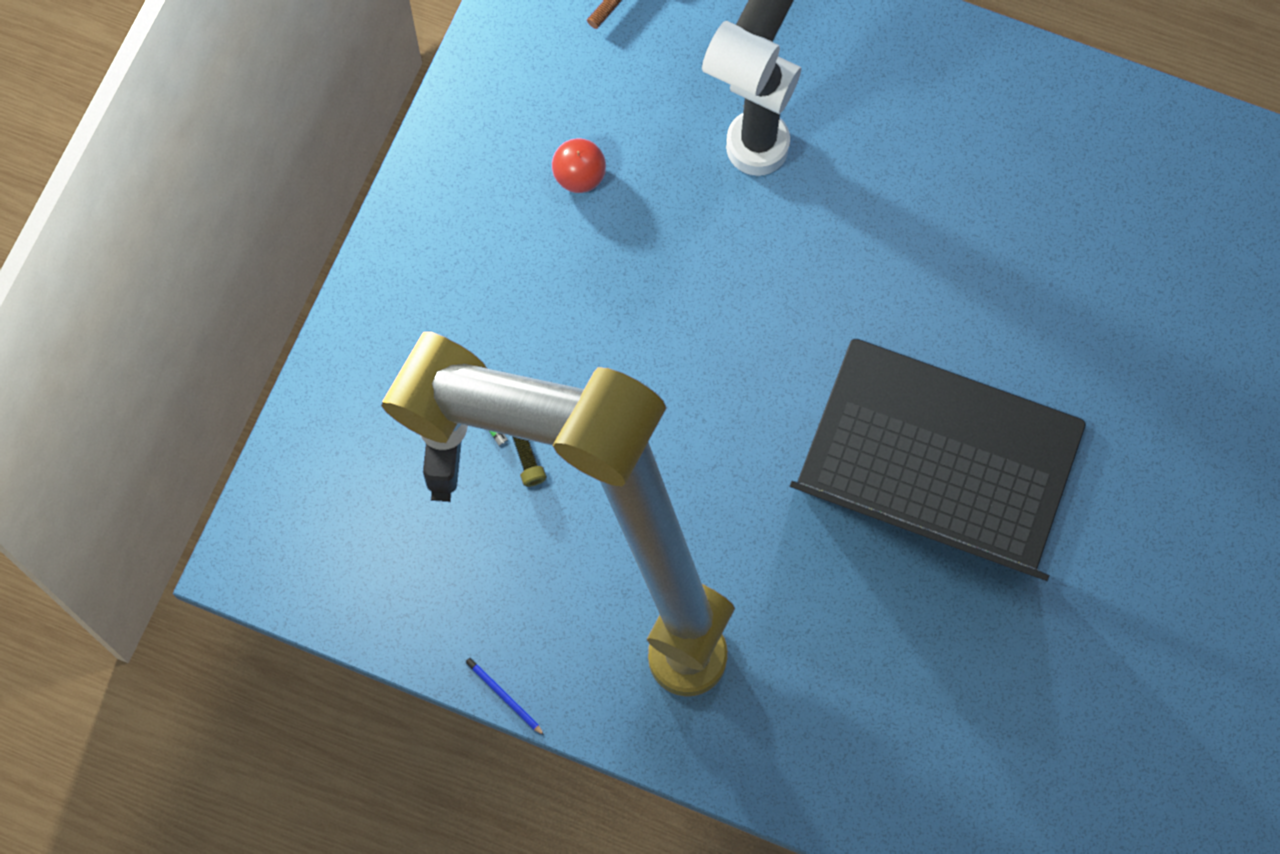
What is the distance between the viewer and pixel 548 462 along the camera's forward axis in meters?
2.694

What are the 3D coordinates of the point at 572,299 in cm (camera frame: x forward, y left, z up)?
(276.2, 8.6, 16.2)

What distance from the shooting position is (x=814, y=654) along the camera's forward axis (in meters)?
2.619

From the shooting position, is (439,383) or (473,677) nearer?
(439,383)

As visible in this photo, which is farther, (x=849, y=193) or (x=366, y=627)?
(x=849, y=193)

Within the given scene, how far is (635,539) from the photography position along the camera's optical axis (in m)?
2.106

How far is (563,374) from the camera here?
8.957 ft

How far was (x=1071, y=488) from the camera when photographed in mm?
2685

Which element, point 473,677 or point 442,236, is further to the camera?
point 442,236

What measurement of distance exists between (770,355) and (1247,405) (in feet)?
1.965

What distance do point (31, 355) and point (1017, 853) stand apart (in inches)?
52.01

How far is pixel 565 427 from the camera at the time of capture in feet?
6.200

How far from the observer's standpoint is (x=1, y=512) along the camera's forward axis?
273.1cm

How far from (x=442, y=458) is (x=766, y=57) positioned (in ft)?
1.961

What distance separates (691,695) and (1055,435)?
1.830 ft

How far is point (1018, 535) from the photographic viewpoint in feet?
8.702

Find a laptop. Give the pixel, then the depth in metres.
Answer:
(942, 456), 2.684 metres

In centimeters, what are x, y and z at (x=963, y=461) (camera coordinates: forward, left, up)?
(268.2, -39.9, -4.3)

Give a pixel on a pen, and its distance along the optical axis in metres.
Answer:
(503, 695), 2.594 metres
